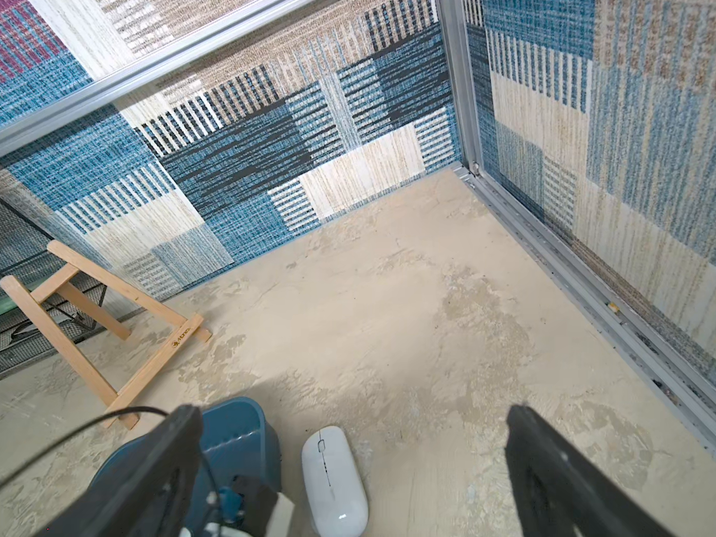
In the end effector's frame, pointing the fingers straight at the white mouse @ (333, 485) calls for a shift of 23 mm to the left and 304 mm down.
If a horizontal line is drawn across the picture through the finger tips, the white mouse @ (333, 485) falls below it.
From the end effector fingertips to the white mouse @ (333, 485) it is 342 mm.
